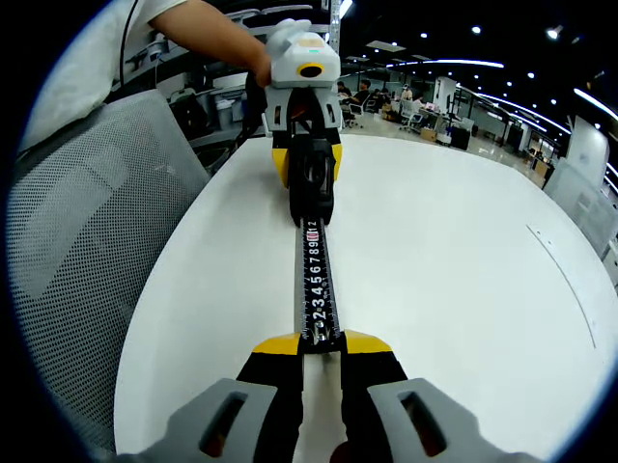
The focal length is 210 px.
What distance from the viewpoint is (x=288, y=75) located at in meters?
0.17

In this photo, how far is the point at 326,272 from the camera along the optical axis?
6.22 inches

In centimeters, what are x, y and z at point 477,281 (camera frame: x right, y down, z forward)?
(16.4, 4.6, 15.8)

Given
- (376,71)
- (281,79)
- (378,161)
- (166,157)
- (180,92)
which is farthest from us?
(376,71)

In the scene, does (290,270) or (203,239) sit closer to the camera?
(290,270)

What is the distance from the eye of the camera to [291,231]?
21.1 centimetres

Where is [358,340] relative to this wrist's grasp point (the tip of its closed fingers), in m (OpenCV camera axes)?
(0.016, -0.010, -0.035)

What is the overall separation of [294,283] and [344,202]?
0.14 m

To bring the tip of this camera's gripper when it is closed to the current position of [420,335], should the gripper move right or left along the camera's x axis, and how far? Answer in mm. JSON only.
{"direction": "right", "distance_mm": 73}

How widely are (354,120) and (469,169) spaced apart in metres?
4.42

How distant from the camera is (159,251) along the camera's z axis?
0.20m

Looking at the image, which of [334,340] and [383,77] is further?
[383,77]

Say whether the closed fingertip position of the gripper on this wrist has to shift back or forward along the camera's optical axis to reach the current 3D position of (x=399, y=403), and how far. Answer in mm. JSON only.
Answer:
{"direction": "back", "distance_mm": 80}

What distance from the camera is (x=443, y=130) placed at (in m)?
3.34

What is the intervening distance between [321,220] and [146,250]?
21.2 cm

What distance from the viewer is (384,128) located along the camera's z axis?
3730mm

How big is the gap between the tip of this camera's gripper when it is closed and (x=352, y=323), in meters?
0.02

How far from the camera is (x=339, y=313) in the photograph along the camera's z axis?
0.14 metres

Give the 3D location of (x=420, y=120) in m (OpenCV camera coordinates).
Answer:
(2.314, -2.611, 3.611)

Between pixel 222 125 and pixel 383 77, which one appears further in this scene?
pixel 383 77

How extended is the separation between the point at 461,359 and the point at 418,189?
10.27 inches

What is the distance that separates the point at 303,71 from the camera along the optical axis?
16.8cm

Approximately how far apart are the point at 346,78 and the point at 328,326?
6.19 meters

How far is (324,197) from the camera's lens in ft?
0.65

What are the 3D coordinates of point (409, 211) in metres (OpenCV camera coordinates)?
(0.120, -0.032, 0.244)

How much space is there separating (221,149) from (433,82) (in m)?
5.97

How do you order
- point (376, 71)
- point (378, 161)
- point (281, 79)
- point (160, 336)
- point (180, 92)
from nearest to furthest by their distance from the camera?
point (160, 336), point (281, 79), point (378, 161), point (180, 92), point (376, 71)
